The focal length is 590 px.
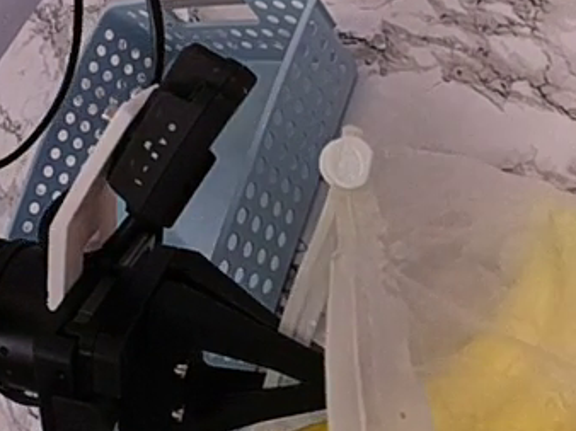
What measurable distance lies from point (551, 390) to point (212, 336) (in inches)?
5.77

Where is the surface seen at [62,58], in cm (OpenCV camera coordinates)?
(-25.6, -17.8, 61.8)

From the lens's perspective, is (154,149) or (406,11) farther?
(406,11)

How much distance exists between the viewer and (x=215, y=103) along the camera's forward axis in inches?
6.47

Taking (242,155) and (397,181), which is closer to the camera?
(397,181)

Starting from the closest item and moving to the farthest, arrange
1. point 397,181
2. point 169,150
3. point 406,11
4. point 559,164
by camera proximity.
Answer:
1. point 169,150
2. point 559,164
3. point 397,181
4. point 406,11

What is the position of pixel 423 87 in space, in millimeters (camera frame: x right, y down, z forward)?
(87, -84, 370)

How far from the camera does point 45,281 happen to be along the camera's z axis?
206 millimetres

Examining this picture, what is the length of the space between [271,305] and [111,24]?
0.267 metres

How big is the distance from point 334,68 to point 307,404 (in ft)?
0.739

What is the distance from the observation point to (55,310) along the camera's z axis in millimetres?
192

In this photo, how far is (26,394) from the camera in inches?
8.20

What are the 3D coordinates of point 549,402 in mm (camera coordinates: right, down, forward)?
(112, 80, 226)

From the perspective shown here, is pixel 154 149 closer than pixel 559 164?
Yes

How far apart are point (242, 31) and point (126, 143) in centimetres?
26.0

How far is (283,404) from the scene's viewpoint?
0.217m

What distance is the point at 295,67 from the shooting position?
329 millimetres

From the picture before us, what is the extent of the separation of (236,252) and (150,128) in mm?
157

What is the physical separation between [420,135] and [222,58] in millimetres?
208

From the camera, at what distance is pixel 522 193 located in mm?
311

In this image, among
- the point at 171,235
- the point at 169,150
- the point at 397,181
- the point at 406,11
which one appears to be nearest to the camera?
the point at 169,150

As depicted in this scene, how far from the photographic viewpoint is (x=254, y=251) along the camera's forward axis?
332 millimetres

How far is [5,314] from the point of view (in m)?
0.192
